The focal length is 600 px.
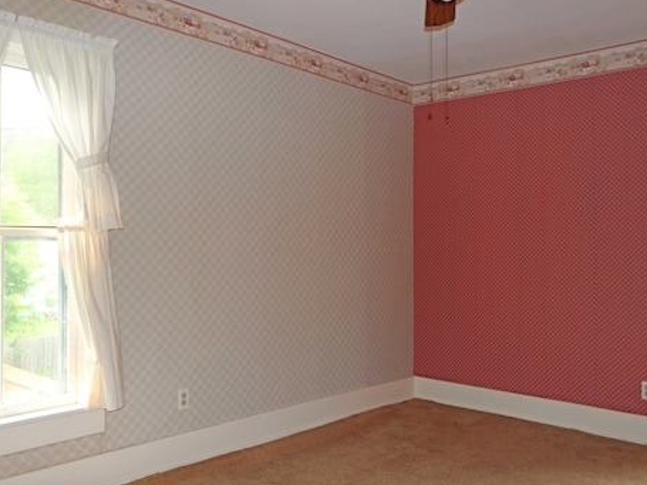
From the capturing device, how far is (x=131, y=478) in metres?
3.31

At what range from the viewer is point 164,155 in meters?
3.51

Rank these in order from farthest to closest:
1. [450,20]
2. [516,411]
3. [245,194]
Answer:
[516,411] → [245,194] → [450,20]

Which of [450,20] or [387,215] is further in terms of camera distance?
[387,215]

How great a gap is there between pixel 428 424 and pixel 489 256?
1431 mm

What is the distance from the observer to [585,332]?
14.3 feet

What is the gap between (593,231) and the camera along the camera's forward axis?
434 centimetres

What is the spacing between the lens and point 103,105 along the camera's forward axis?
316 cm

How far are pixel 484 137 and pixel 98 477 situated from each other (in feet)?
12.2

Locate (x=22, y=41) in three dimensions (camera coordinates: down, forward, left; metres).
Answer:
(-0.97, 2.89, 1.46)

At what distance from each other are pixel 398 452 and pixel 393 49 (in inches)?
110

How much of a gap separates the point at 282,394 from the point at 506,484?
1.59 m

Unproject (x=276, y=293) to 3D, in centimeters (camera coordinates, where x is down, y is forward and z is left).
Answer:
(36, 416, 33)

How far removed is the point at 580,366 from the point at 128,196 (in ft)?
11.0

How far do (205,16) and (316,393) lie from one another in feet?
8.90

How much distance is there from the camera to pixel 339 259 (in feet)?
15.2

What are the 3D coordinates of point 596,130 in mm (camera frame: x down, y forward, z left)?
(-816, 4321, -1984)

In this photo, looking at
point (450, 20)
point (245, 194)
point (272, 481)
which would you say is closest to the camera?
point (450, 20)

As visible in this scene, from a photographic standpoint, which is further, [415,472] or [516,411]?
[516,411]

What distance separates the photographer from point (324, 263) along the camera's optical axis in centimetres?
452

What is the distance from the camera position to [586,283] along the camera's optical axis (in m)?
4.37

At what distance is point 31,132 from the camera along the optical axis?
3065mm

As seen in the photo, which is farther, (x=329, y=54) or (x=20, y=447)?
(x=329, y=54)
